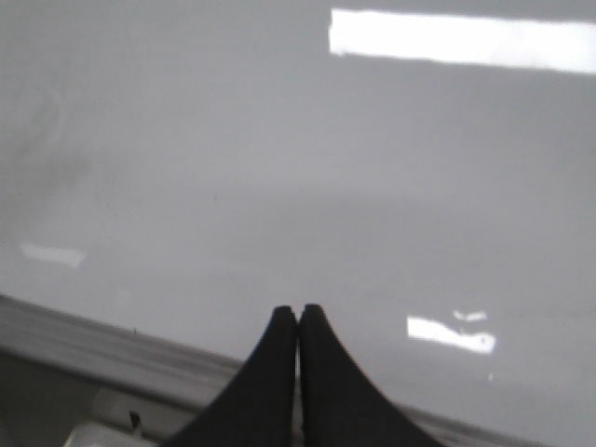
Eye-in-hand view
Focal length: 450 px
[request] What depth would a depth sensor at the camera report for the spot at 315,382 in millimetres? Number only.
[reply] 79
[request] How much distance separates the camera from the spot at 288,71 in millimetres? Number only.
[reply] 177
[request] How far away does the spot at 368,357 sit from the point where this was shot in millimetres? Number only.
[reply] 161
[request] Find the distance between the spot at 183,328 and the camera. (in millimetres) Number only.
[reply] 172
